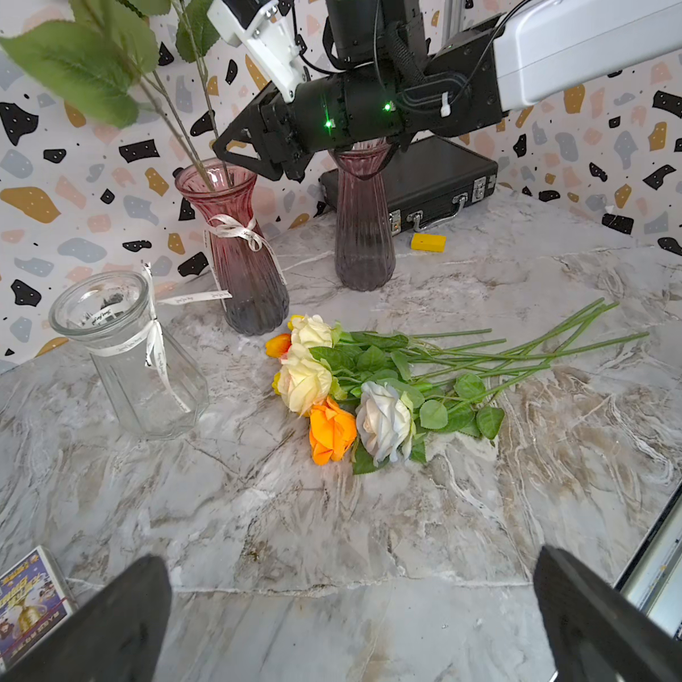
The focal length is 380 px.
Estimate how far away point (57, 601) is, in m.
0.365
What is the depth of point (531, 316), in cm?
57.6
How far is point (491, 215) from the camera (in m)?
0.754
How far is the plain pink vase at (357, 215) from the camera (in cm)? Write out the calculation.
True size: about 7.5 cm
Opposite edges: (337, 216), (388, 214)
Size in the image = sqrt((388 - 337)^2 + (216 - 214)^2) = 51 px
Distance from the camera = focal length * true size / size in the image = 380 * 7.5 / 51 = 55.9 cm
